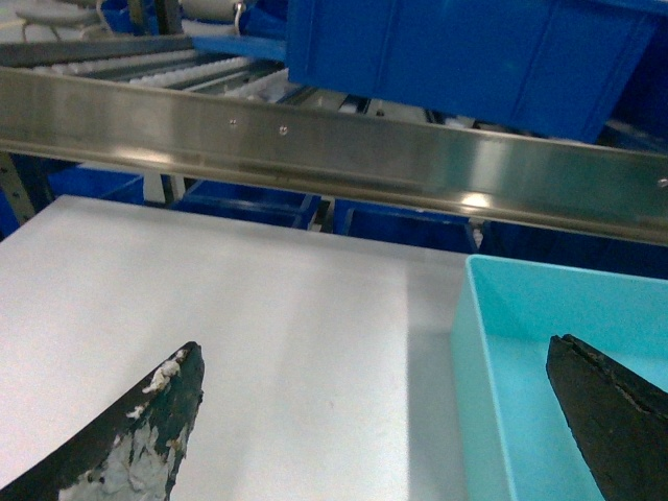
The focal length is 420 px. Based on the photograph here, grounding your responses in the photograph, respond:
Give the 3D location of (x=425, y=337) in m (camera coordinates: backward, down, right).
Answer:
(-0.444, 0.083, 0.087)

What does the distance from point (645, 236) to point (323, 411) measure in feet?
1.364

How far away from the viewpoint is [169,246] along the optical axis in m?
0.529

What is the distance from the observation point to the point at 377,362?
415 millimetres

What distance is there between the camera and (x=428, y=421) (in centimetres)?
36.9

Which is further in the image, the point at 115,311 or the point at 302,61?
the point at 302,61

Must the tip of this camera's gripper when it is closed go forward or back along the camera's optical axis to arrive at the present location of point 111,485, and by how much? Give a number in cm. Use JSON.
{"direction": "back", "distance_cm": 3.4}

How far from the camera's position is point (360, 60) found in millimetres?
552

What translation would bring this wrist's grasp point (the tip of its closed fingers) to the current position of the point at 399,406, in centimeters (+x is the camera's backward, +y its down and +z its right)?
(-27.9, 11.0, 4.2)

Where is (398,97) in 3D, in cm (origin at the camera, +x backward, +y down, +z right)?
(-57.5, -22.2, 7.6)

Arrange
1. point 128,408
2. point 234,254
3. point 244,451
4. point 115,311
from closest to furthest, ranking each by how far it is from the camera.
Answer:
point 128,408, point 244,451, point 115,311, point 234,254

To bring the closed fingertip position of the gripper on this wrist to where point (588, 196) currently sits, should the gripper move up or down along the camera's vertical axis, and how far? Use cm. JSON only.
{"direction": "up", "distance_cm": 9.2}

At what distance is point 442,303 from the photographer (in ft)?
1.599

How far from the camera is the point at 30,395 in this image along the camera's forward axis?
35.8 cm

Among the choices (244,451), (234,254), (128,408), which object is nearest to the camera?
(128,408)

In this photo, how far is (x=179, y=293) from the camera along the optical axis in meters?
0.468

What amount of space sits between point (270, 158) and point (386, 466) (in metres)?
0.337

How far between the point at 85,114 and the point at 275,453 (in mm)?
422

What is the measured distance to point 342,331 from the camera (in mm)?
446

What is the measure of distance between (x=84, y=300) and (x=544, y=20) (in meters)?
0.612

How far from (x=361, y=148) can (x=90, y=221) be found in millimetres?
368

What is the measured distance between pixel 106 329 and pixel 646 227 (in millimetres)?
597

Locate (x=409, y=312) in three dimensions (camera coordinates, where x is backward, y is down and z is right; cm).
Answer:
(-47.2, 6.0, 7.5)

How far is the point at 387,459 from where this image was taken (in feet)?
1.117

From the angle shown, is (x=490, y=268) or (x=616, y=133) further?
(x=616, y=133)

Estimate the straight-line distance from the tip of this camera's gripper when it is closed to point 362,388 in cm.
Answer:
30.7

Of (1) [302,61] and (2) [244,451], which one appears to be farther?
(1) [302,61]
